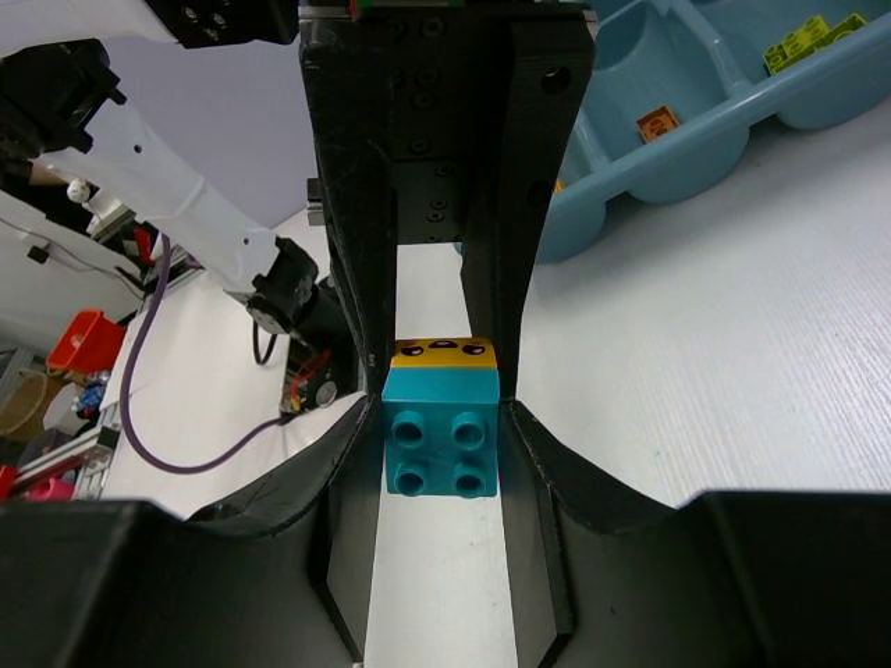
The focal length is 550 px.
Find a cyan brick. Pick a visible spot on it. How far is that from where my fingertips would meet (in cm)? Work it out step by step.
Where the fingertips would meet: pixel (441, 408), depth ≈ 14.9 cm
Cyan brick: pixel (442, 439), depth ≈ 14.5 cm
Forward = object depth - fingertip depth = 14.5 - 14.9 = -0.4 cm
Right of the fingertips ≈ 0.0 cm
Down from the fingertips ≈ 0.8 cm
Total distance = sqrt(forward^2 + right^2 + down^2) = sqrt((-0.4)^2 + 0.0^2 + 0.8^2) = 0.9 cm
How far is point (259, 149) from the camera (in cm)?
78.3
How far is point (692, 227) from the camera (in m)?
0.46
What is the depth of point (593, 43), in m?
0.14
